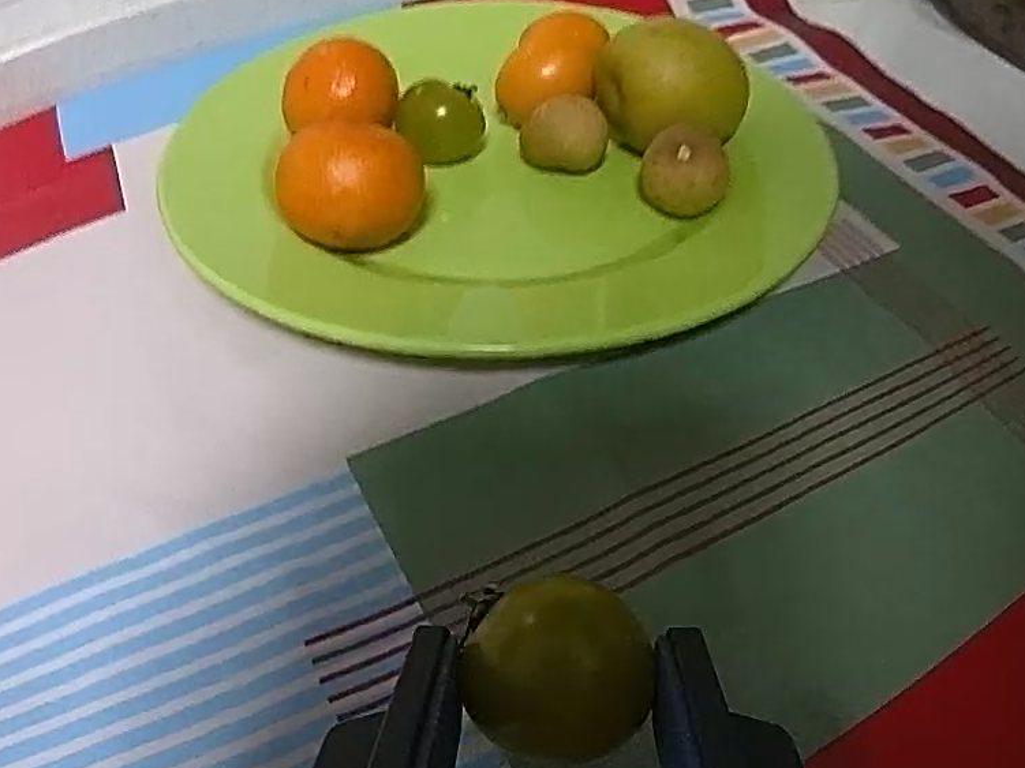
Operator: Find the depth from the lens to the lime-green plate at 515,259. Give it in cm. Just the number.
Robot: 23.5
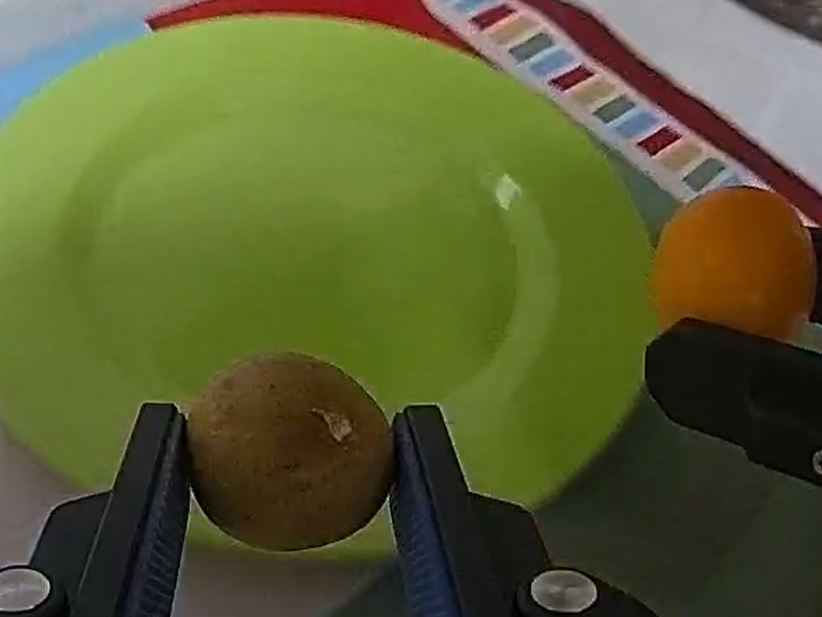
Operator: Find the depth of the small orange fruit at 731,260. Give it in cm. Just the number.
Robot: 12.9
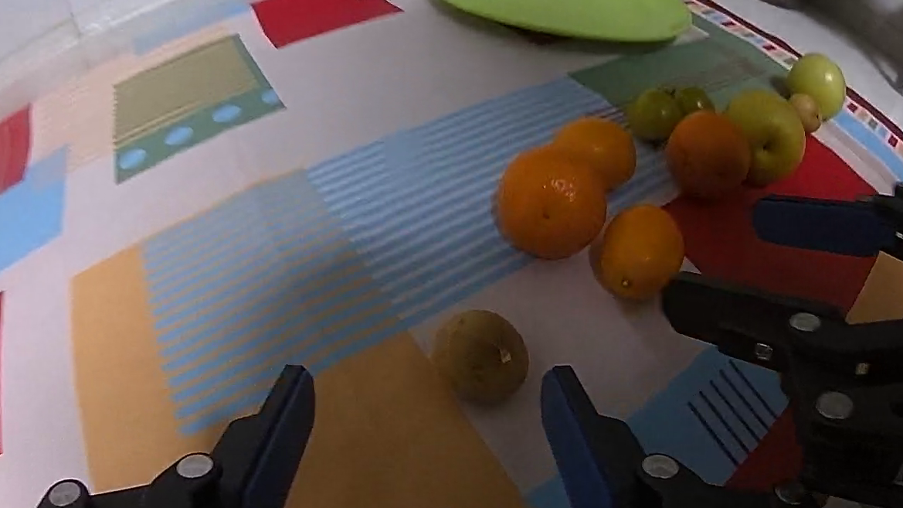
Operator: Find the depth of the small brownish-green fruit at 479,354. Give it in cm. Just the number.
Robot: 12.9
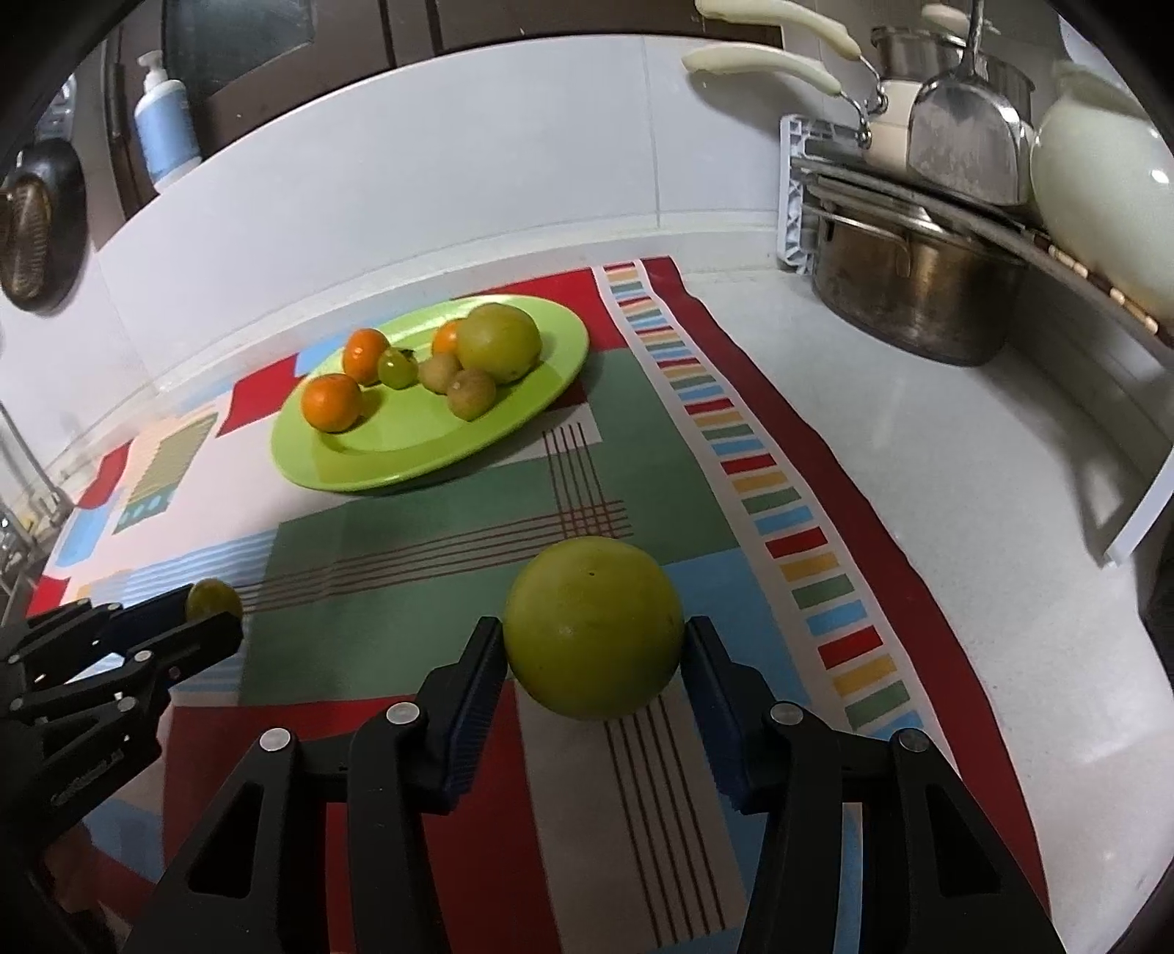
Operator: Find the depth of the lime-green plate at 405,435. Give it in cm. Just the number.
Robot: 24.3
